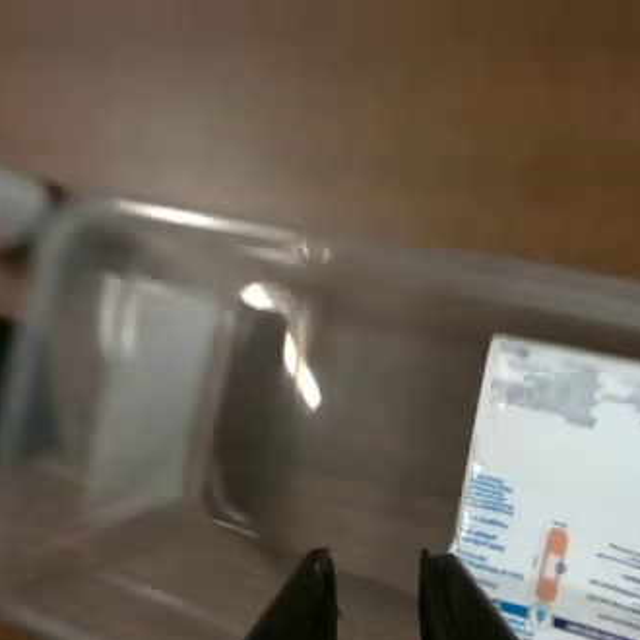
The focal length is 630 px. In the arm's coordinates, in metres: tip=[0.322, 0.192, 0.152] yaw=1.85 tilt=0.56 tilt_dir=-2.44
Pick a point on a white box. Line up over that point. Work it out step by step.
White box: pixel (596, 493)
Where the gripper would land: (485, 476)
Gap right in the picture ≈ 0.035 m
Gap up in the picture ≈ -0.004 m
Picture right, in the arm's axes = (cos(yaw), sin(yaw)) = (cos(1.85), sin(1.85)) = (-0.276, 0.961)
Picture up, in the arm's axes = (-sin(yaw), cos(yaw)) = (-0.961, -0.276)
Move = gap right * picture right + gap up * picture up = 0.035 * (-0.276, 0.961) + (-0.004) * (-0.961, -0.276) = (-0.006, 0.035) m
Target = tip + move = (0.322, 0.192) + (-0.006, 0.035) = (0.316, 0.227) m
Distance to move = sqrt((-0.006)^2 + 0.035^2) = 0.036 m
Lined up already (within 0.02 m)? 0.036 >= 0.02, so no
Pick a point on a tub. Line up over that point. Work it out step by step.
Tub: pixel (70, 447)
Where the gripper would land: (485, 476)
Gap right in the picture ≈ -0.206 m
Gap up in the picture ≈ 0.000 m
Picture right, in the arm's axes = (cos(yaw), sin(yaw)) = (cos(1.85), sin(1.85)) = (-0.276, 0.961)
Picture up, in the arm's axes = (-sin(yaw), cos(yaw)) = (-0.961, -0.276)
Move = gap right * picture right + gap up * picture up = -0.206 * (-0.276, 0.961) + 0.000 * (-0.961, -0.276) = (0.057, -0.198) m
Target = tip + move = (0.322, 0.192) + (0.057, -0.198) = (0.379, -0.006) m
Distance to move = sqrt(0.057^2 + (-0.198)^2) = 0.206 m
Lined up already (within 0.02 m)? 0.206 >= 0.02, so no
